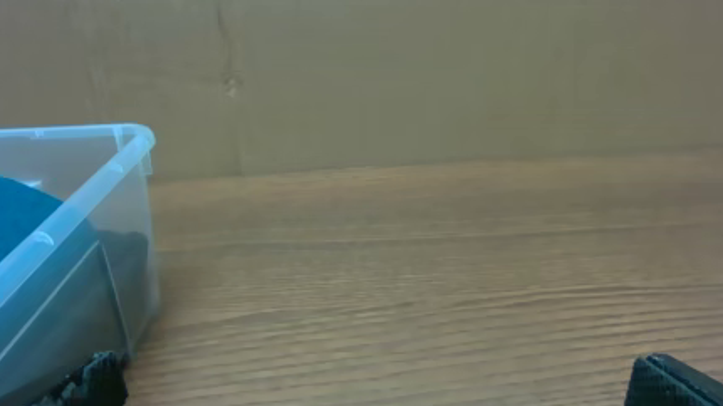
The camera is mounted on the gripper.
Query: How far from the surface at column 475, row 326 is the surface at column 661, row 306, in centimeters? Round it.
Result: Somewhere around 14 cm.
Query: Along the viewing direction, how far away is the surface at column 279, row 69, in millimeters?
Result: 595 mm or so.
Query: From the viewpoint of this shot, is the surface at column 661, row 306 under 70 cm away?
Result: Yes.
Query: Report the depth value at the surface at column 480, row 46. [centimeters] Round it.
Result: That's 59 cm.
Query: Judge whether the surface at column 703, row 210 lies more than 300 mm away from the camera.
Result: Yes.
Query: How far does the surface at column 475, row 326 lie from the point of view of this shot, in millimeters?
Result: I'd estimate 386 mm.
